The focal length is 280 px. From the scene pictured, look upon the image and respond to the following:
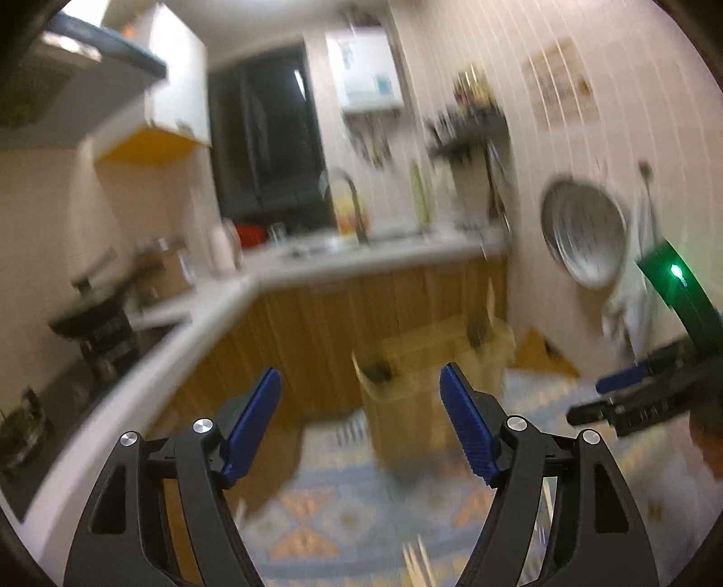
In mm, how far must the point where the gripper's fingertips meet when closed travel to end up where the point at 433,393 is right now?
169

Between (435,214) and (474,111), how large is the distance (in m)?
0.680

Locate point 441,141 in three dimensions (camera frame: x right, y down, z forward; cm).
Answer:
(35.0, -69.2, 104.1)

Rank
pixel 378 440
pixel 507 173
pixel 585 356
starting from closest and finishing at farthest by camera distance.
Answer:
pixel 378 440 < pixel 585 356 < pixel 507 173

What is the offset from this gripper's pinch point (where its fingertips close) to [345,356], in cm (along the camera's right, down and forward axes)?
(-6.8, 21.0, 106.1)

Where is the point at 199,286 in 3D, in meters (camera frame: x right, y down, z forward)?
(-0.735, -0.057, 1.105)

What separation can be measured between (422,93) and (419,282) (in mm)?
1060

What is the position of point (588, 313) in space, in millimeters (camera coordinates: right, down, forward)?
(671, 40, 620)

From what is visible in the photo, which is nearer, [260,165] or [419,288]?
[419,288]

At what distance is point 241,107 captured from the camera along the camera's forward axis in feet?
4.384

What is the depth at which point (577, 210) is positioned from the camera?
578 mm

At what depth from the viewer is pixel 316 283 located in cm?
106.9

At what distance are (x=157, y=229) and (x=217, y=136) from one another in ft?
2.479

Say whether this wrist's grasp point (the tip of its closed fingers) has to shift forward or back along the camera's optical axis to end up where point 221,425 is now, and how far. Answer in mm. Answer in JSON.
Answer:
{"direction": "back", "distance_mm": 56}

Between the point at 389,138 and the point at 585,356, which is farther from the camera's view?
the point at 389,138

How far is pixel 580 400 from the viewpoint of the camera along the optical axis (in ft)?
1.094

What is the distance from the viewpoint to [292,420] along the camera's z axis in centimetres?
118.8

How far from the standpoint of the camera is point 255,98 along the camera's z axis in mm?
1317

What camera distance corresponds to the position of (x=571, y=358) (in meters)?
0.720

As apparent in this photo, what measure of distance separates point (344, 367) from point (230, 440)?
1.172 metres

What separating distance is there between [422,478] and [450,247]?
914mm

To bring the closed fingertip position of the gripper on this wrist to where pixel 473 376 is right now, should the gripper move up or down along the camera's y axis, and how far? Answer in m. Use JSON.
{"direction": "down", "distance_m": 0.050}

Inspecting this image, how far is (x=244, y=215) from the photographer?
1.566m

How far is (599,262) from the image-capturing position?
53.7 cm

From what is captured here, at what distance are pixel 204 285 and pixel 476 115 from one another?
1.320 m

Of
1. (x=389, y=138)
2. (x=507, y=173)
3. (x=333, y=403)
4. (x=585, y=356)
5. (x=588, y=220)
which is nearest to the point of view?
(x=588, y=220)

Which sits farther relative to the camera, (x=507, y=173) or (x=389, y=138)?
(x=389, y=138)
